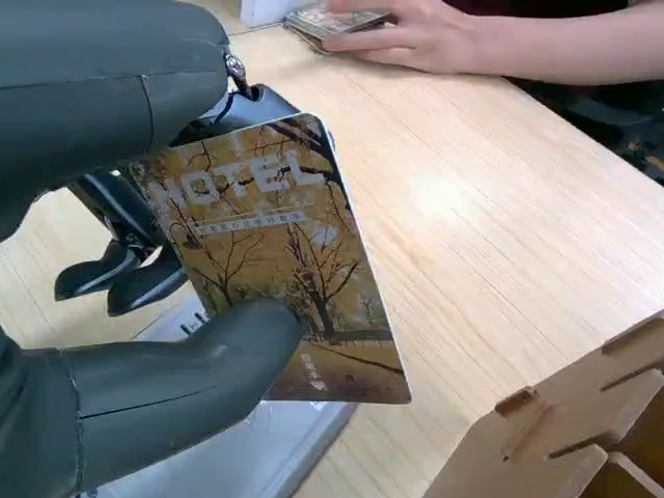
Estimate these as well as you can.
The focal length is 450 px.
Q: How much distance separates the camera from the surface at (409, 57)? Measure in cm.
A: 38.6
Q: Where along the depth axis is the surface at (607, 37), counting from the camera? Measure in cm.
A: 38.9
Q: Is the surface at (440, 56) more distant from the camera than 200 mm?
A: Yes
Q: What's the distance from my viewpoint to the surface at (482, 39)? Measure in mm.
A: 390
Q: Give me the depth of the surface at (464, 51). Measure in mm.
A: 391
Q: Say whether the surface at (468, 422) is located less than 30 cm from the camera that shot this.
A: Yes
